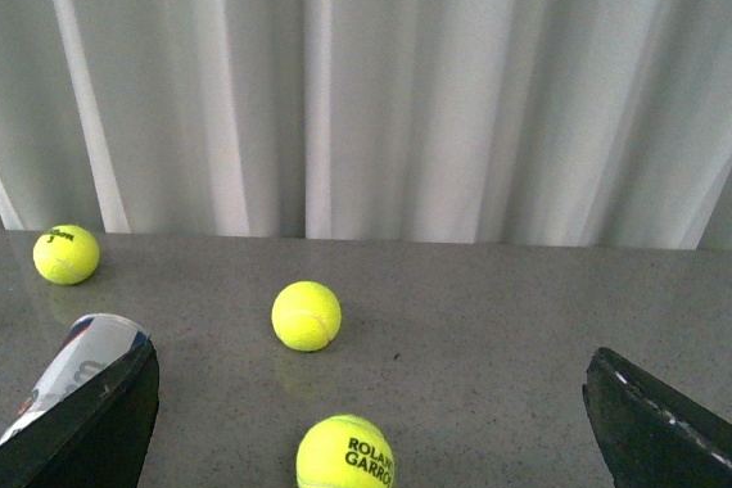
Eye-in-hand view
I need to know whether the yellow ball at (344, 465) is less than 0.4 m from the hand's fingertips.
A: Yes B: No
A

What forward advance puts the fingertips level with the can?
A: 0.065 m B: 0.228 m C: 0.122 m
B

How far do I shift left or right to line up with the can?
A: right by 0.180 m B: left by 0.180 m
B

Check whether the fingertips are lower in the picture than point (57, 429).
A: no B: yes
A

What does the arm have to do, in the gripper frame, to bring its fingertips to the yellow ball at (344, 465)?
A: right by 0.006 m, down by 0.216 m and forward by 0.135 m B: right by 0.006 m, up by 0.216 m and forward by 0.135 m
A

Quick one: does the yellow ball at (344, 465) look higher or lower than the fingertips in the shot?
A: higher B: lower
B

